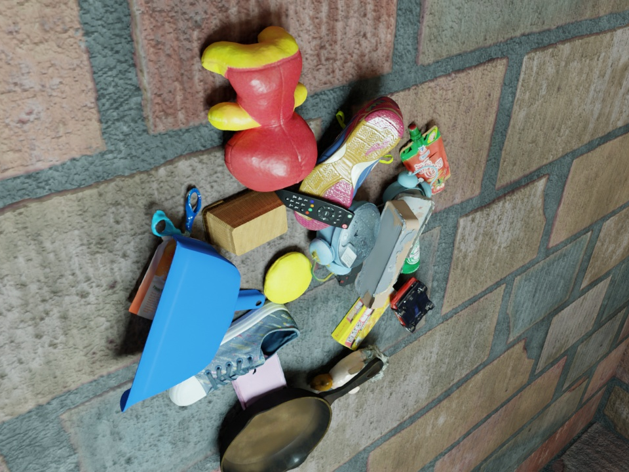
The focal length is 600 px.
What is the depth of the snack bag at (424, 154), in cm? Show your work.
Opposite edges: (414, 124), (433, 194)
Real span ≈ 13.2 cm
Span in pixels = sqrt((433 - 414)^2 + (194 - 124)^2) = 73 px
Distance = focal length * real span / span in pixels = 600 * 13.2 / 73 = 108.5 cm
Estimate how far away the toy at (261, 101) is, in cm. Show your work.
Opposite edges: (262, 30), (288, 187)
Real span ≈ 20.5 cm
Span in pixels = sqrt((288 - 262)^2 + (187 - 30)^2) = 159 px
Distance = focal length * real span / span in pixels = 600 * 20.5 / 159 = 77.4 cm
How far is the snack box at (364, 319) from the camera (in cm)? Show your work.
Opposite edges: (387, 295), (348, 348)
Real span ≈ 13.4 cm
Span in pixels = sqrt((387 - 348)^2 + (348 - 295)^2) = 66 px
Distance = focal length * real span / span in pixels = 600 * 13.4 / 66 = 121.8 cm
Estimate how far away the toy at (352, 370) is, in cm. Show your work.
Opposite edges: (311, 379), (388, 363)
Real span ≈ 15.9 cm
Span in pixels = sqrt((388 - 311)^2 + (379 - 363)^2) = 79 px
Distance = focal length * real span / span in pixels = 600 * 15.9 / 79 = 120.8 cm
